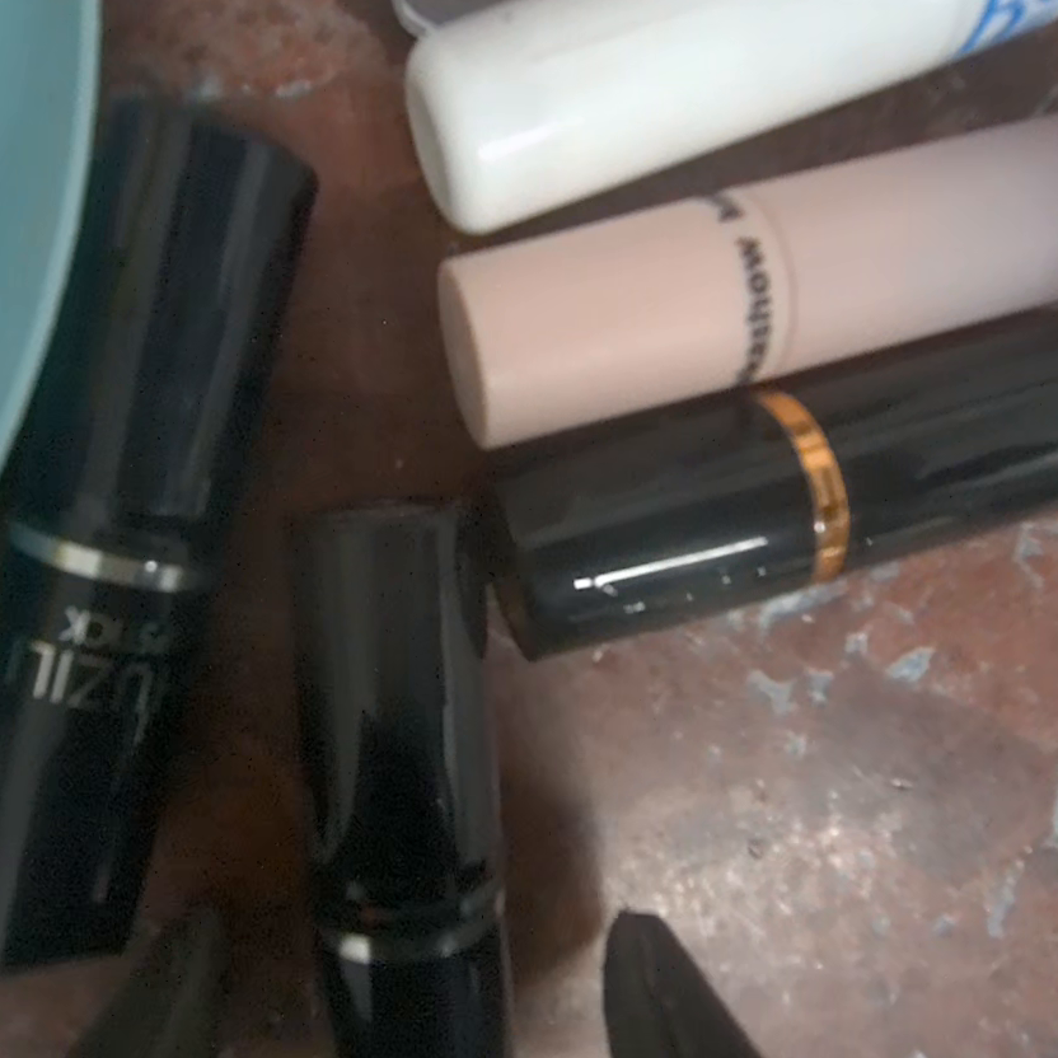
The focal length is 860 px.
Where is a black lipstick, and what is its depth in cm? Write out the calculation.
Location: (199, 202)
Edges: (9, 523), (214, 574)
Span in the image = √((214 − 9)² + (574 − 523)²) = 211 px
Physical span ≈ 1.8 cm
Depth = focal length × physical span ÷ span in the image = 860 × 1.8 ÷ 211 = 7.3 cm
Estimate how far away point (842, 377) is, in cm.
8.6
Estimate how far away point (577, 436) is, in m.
0.092
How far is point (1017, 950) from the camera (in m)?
0.110
